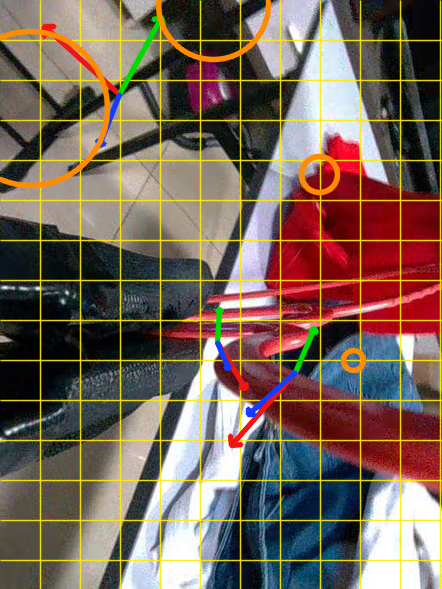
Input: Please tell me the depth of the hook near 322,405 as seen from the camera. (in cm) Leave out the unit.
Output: 4.7
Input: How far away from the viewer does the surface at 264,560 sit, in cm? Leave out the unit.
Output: 22.4
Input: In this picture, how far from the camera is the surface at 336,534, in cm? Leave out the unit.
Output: 27.5
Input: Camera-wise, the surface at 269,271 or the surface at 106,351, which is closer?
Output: surface at 106,351
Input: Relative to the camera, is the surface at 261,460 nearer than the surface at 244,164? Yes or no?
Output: Yes.
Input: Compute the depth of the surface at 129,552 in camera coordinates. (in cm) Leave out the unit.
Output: 22.4
